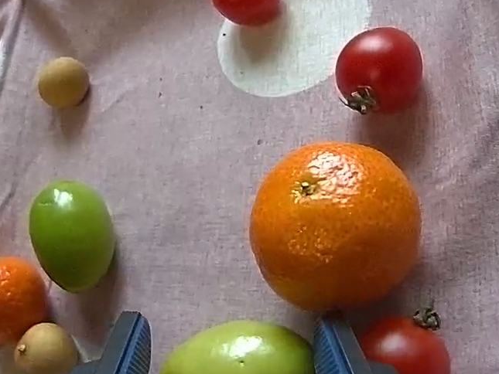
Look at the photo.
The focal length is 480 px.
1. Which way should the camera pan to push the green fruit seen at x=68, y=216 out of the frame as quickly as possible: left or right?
right
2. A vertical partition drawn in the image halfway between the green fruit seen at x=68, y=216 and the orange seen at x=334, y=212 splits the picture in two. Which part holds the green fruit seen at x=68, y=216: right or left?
left
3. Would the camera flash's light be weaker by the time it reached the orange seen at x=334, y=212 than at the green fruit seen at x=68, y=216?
no
